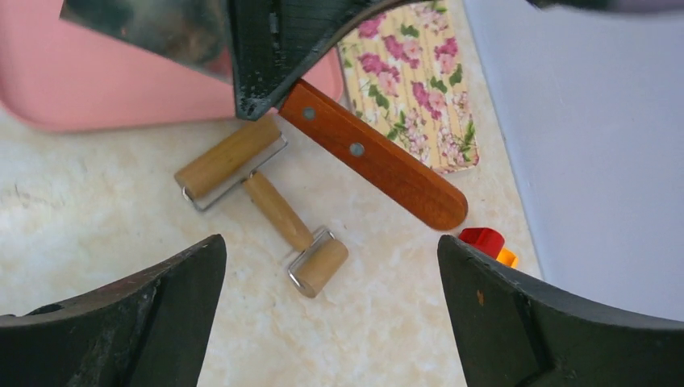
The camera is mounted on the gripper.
Prompt: Give the 3D coordinates of the double-ended wooden roller relative to the camera origin, in inches, with the axis convention x right, y down, z forward.
Response: -3.2, -0.1, 13.2

Prompt: Report the 3D vector pointing from the gripper's fingertips to the red-brown wooden handle. Axes: x right, y down, z forward. Units: inches.
Response: 0.8, -1.5, 1.4

